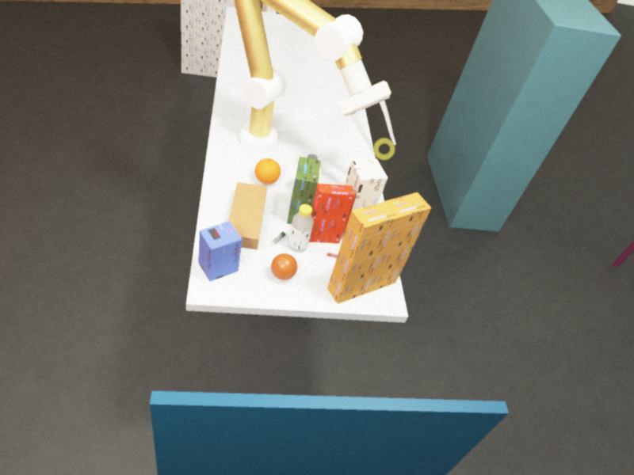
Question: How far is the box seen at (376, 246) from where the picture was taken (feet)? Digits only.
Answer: 3.8

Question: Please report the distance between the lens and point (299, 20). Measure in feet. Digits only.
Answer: 4.3

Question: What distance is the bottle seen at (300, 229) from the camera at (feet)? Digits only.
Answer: 4.3

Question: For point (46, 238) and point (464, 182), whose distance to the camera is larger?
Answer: point (464, 182)

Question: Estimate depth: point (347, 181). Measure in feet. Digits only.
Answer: 4.4

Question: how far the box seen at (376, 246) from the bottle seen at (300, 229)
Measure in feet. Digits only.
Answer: 0.7

